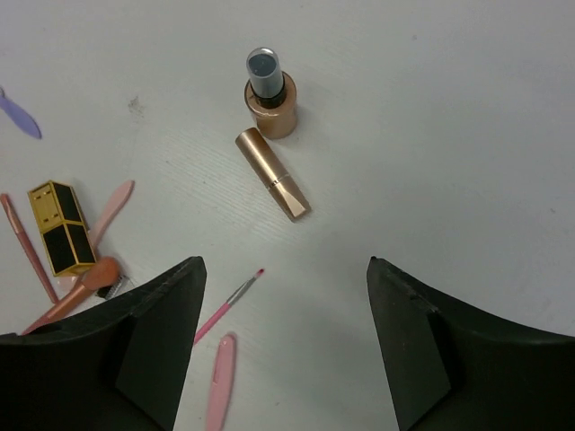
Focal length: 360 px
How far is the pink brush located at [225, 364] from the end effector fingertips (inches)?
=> About 7 in from the pink brush located at [225, 364].
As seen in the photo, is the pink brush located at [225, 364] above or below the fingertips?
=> The pink brush located at [225, 364] appears below the fingertips in the photo.
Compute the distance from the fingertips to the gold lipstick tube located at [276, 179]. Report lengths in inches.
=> About 5 in from the gold lipstick tube located at [276, 179].
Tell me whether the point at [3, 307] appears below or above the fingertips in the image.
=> In the image, the point at [3, 307] is below the fingertips.
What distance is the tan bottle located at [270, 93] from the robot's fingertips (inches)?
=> 5 in.
